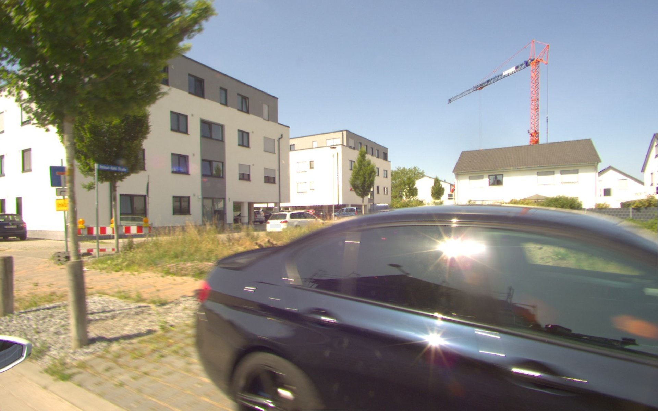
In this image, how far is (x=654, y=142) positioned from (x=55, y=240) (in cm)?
5549

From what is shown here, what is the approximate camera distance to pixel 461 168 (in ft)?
137

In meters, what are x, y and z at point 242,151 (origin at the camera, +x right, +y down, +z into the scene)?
(-7.53, -5.03, 29.17)

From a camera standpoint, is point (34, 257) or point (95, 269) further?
point (34, 257)

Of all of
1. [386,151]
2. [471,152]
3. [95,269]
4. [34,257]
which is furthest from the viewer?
[386,151]

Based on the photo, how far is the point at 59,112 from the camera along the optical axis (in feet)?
15.1

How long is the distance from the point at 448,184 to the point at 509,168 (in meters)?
28.1

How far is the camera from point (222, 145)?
27193 mm

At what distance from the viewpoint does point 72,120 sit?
4.60 m

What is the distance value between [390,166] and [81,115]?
59.4 metres

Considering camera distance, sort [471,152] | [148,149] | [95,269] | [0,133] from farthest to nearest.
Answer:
[471,152] → [0,133] → [148,149] → [95,269]

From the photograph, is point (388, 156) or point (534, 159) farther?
point (388, 156)

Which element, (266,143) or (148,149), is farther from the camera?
(266,143)

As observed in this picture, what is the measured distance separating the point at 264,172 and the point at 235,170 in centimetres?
362

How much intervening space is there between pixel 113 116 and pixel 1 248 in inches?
592

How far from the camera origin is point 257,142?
101ft

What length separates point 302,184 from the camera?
159 feet

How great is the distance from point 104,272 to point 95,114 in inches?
196

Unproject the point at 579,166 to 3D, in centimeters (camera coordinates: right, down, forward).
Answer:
(2604, -451, 3502)

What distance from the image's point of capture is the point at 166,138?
22952 millimetres

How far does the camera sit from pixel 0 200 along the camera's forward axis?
77.5 feet

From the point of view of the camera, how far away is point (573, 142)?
133 feet

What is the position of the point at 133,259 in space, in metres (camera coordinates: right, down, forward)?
(-5.19, 1.20, 8.90)
